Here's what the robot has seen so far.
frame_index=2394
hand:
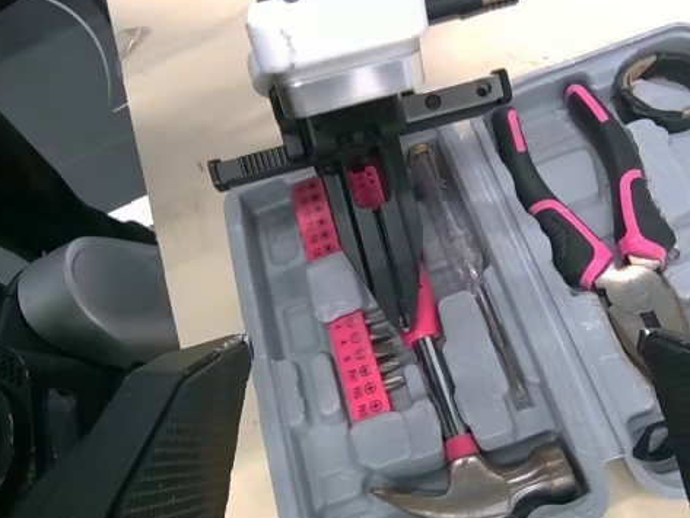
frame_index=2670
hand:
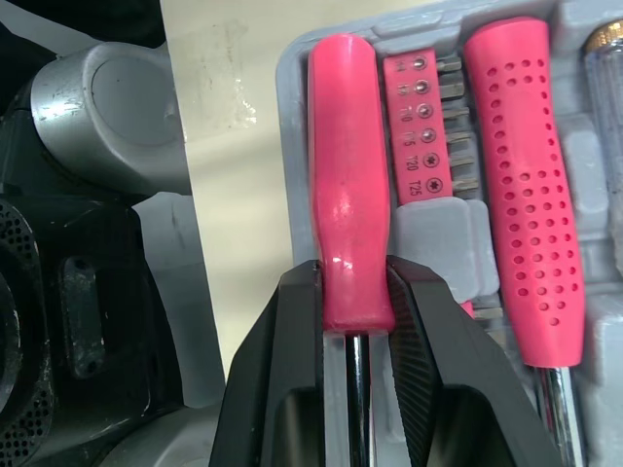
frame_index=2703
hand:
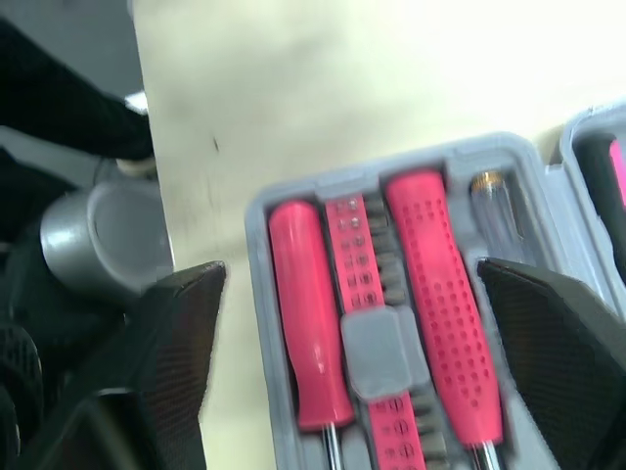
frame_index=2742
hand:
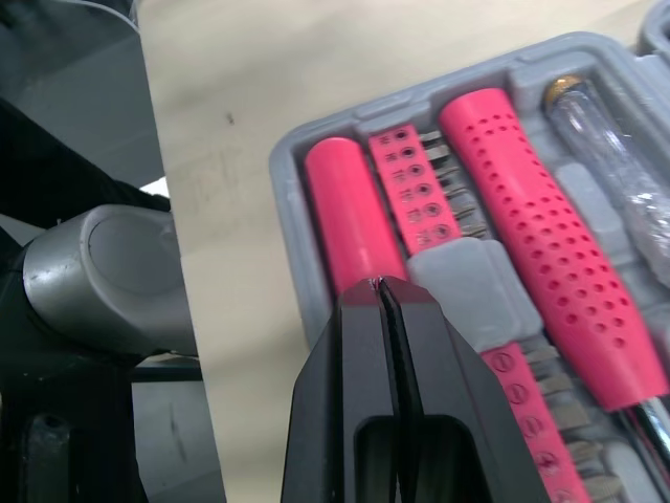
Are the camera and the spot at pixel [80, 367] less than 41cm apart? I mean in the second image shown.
Yes.

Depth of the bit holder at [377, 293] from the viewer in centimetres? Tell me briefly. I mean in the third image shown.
Roughly 15.2cm.

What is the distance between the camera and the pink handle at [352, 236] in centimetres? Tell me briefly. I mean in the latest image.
Close to 11.8cm.

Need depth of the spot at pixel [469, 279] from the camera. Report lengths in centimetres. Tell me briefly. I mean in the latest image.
Somewhere near 11.3cm.

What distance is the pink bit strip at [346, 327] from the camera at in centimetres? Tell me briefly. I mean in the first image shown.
Depth: 24.6cm.

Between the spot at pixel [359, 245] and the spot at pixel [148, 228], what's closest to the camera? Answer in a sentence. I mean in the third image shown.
The spot at pixel [359, 245] is closer.

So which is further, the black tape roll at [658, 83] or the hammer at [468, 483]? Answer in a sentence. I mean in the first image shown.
It's the black tape roll.

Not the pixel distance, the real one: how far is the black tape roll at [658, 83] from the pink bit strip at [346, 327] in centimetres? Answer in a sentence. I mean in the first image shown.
My estimate is 19.6cm.

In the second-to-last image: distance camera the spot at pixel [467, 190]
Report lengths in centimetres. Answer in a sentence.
It's roughly 16.4cm from the lens.

